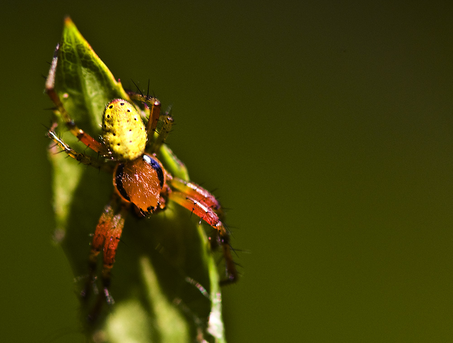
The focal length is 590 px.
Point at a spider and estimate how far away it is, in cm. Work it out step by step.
Position in the image: (134, 178)
Opposite edges: (57, 47), (222, 282)
Apparent size = √((222 - 57)² + (282 - 47)²) = 287 px
True size ≈ 1.4 cm
Depth = focal length × true size / apparent size = 590 × 1.4 / 287 = 2.9 cm
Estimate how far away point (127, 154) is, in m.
0.028
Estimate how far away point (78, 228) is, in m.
0.026
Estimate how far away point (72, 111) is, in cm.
2.5
